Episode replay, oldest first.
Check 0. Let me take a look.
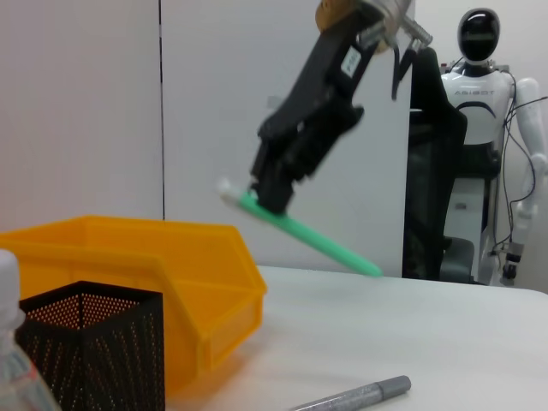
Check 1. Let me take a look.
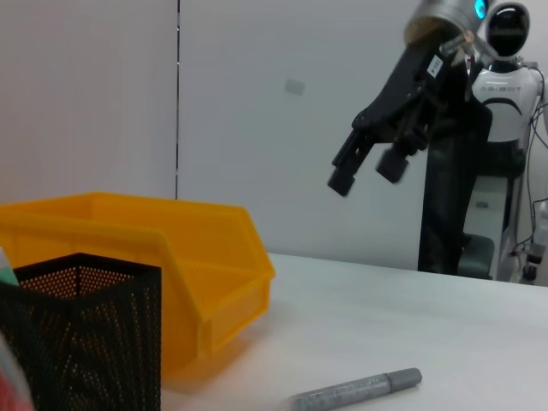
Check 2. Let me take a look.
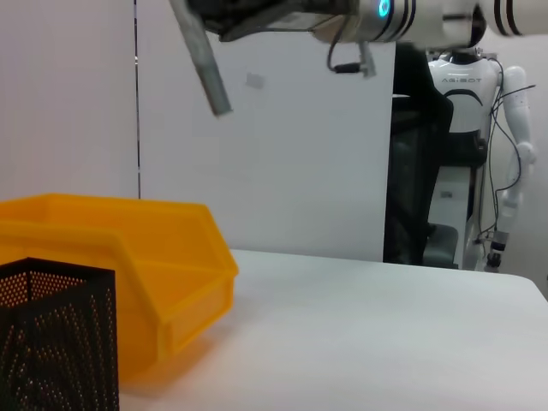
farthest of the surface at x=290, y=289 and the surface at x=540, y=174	the surface at x=540, y=174
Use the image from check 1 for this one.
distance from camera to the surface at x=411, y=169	76 cm
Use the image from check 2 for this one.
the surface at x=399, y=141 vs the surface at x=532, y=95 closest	the surface at x=399, y=141
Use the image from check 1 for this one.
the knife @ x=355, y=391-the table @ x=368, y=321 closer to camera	the knife
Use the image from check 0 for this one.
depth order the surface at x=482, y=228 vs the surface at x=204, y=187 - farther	the surface at x=482, y=228
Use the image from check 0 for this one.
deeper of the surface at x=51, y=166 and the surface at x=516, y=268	the surface at x=516, y=268
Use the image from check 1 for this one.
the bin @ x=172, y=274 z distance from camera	37 cm
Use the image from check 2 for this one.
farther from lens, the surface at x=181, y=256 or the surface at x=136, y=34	the surface at x=136, y=34
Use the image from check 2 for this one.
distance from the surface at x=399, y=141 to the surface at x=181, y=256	122 cm
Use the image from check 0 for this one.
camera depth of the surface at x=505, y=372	48 cm
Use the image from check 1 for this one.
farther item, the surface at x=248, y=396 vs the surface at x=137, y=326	the surface at x=248, y=396
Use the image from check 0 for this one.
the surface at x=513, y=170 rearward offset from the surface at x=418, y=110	79 cm
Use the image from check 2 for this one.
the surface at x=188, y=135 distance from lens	83 cm
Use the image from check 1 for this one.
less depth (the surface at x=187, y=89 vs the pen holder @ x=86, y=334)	the pen holder @ x=86, y=334
